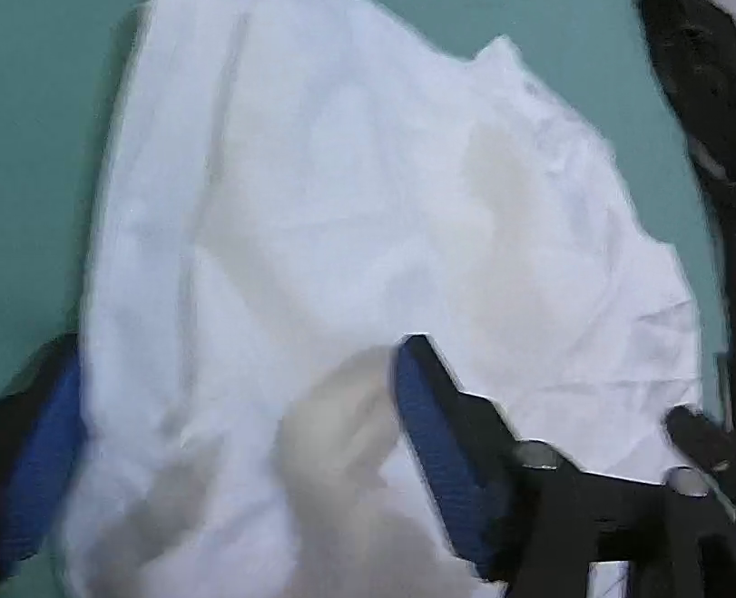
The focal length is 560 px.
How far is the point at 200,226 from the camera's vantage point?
0.396 feet

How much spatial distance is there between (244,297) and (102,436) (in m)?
0.044

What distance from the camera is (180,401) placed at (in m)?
0.111

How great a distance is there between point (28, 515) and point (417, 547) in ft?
0.336

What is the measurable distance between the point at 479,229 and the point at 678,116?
0.602 m

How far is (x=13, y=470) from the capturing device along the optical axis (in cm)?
6.4

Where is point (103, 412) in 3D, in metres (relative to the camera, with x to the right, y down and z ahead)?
(-0.050, 0.024, 0.100)

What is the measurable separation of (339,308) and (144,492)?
64 mm

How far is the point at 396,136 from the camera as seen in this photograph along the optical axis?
0.168 meters

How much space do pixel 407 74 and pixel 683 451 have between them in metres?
0.205

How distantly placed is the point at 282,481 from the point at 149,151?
0.264 ft

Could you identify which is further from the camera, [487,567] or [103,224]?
[103,224]

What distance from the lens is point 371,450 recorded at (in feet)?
0.450

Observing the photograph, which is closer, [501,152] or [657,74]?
[501,152]

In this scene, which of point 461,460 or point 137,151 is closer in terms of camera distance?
point 461,460

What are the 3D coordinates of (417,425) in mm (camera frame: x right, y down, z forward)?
(11, 25, 111)

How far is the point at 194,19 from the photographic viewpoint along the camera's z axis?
0.123m

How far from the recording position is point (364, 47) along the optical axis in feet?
0.546

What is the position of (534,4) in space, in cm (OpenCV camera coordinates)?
(12.1, -18.7, 32.7)

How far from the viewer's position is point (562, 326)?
0.687 feet

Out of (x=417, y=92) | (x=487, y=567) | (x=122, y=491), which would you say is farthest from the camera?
(x=417, y=92)

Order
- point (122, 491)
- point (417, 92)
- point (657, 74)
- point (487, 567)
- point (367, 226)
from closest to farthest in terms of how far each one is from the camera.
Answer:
point (487, 567) < point (122, 491) < point (367, 226) < point (417, 92) < point (657, 74)

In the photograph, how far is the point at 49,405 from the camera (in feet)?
0.259
